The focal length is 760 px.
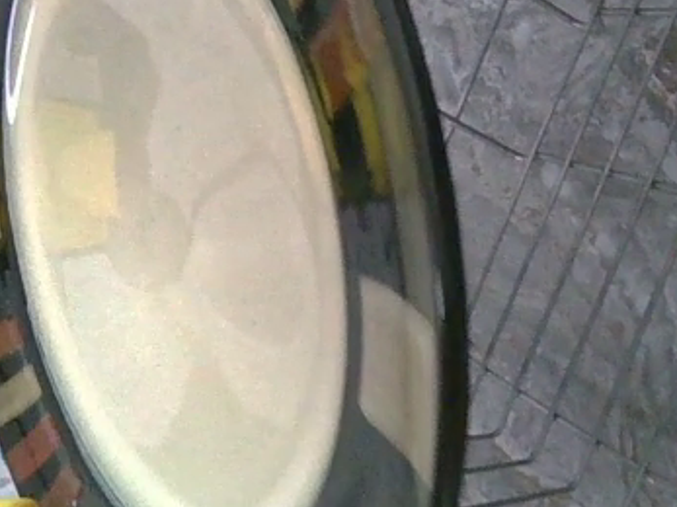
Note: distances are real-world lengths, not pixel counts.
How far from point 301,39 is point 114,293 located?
11.3 centimetres

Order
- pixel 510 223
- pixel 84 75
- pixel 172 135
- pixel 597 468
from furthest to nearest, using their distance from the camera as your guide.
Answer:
pixel 510 223 > pixel 597 468 > pixel 84 75 > pixel 172 135

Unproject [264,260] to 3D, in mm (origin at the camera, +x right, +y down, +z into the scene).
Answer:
(-14, 1, 148)

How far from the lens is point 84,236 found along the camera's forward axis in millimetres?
212

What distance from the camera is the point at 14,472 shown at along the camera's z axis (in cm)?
24.4

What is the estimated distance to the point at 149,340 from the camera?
0.194 meters

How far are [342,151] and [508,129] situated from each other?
0.358 metres

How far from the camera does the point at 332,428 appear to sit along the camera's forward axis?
0.436 ft

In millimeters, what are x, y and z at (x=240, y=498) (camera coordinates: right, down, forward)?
(-21, 53, 167)

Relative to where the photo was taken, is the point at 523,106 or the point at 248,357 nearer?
the point at 248,357

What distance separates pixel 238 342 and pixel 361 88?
75 millimetres

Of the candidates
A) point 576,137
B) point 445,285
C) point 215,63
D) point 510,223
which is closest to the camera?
point 445,285

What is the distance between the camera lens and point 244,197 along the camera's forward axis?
0.490 ft

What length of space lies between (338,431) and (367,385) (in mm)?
16

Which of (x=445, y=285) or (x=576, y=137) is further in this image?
(x=576, y=137)

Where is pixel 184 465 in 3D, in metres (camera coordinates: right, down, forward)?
(-0.037, 0.051, 0.188)

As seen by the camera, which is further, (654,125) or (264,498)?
(654,125)

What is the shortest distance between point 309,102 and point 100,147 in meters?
0.097

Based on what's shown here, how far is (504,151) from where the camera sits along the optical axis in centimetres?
44.7

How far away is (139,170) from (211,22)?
5.3cm

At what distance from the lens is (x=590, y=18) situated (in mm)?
422

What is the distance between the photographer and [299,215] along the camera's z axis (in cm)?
13.4

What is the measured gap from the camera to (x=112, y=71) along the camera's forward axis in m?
0.183
